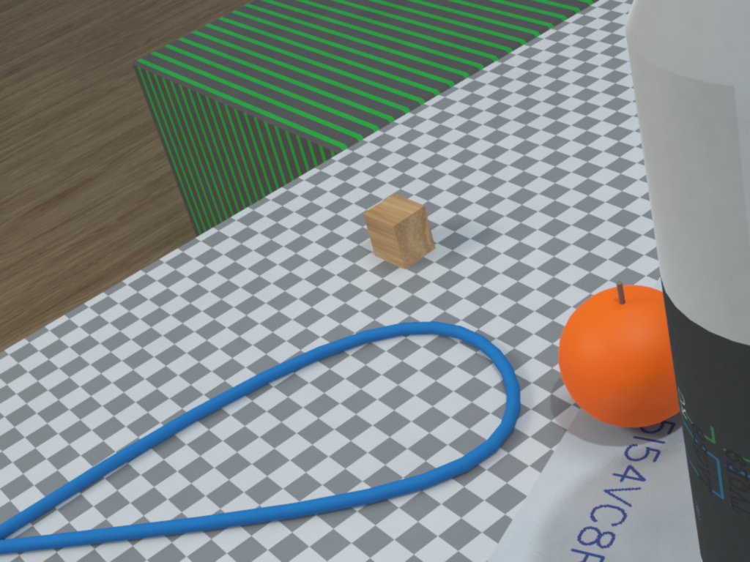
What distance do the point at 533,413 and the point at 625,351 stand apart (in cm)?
7.1

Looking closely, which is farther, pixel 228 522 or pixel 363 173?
pixel 363 173

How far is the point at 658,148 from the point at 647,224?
0.353 m

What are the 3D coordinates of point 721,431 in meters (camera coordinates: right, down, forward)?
(0.098, 0.043, 0.375)

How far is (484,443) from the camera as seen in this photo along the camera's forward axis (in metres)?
0.565

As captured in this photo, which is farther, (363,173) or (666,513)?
(363,173)

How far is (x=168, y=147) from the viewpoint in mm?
1961

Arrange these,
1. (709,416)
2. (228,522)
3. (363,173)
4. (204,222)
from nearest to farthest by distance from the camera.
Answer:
1. (709,416)
2. (228,522)
3. (363,173)
4. (204,222)

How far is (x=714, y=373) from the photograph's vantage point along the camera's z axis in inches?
14.29

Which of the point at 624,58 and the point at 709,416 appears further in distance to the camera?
the point at 624,58

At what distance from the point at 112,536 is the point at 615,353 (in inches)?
9.07

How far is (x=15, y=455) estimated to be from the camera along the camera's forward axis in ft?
2.128

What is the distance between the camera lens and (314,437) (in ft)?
1.987

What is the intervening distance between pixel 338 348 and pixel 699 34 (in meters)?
0.367

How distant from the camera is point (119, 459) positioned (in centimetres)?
61.9

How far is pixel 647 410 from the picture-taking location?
53.3 centimetres

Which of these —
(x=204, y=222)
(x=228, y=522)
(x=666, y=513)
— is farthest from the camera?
(x=204, y=222)

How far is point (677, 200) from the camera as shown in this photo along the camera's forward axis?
1.112ft

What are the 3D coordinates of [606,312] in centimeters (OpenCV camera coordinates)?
(9.4, 1.3, 53.8)

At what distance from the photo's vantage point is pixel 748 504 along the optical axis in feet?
1.257

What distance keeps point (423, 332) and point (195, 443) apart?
0.122m

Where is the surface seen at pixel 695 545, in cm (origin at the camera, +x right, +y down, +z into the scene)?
(12.1, 10.0, 49.9)

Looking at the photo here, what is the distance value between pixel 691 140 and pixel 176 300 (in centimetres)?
45.2
